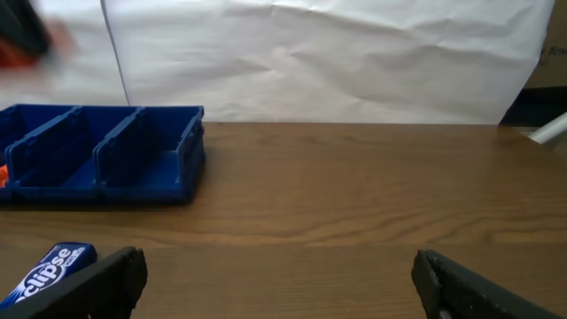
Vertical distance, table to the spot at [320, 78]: 9.6 centimeters
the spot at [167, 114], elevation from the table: 7.1 centimeters
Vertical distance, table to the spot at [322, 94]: 6.5 centimeters
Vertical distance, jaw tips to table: 16.5 centimeters
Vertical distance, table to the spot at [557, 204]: 0.0 centimeters
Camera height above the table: 24.2 centimeters
